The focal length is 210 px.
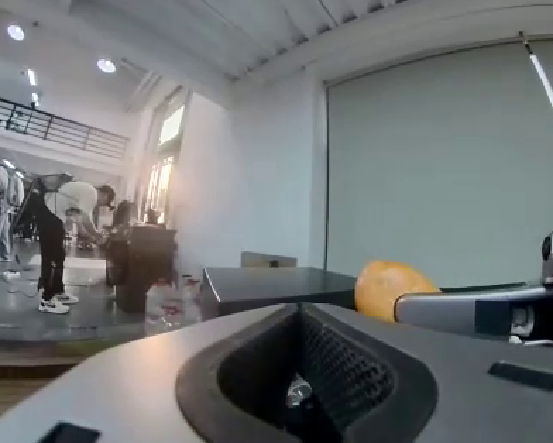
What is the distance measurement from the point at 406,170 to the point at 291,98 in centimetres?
132.1

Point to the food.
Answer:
(391,287)

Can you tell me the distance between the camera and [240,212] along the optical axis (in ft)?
7.100

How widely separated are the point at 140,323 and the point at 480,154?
316.5 cm

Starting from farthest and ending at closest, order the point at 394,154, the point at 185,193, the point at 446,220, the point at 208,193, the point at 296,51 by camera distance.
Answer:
the point at 185,193 → the point at 208,193 → the point at 296,51 → the point at 394,154 → the point at 446,220

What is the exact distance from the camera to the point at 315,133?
1756 mm

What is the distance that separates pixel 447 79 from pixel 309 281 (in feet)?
6.501

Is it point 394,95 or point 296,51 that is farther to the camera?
point 296,51

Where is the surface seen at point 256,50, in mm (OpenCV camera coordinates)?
(-266, -1896, 1966)

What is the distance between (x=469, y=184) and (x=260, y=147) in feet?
6.134

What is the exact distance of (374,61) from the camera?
5.248 ft

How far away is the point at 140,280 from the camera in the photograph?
2.097 m

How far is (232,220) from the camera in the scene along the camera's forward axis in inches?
87.98

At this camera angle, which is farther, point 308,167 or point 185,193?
point 185,193

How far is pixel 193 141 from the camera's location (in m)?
3.098

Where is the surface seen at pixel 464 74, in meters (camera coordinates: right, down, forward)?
(1.528, -1.188, 1.126)

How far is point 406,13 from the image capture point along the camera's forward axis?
1142 millimetres

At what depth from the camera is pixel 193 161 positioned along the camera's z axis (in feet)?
9.812
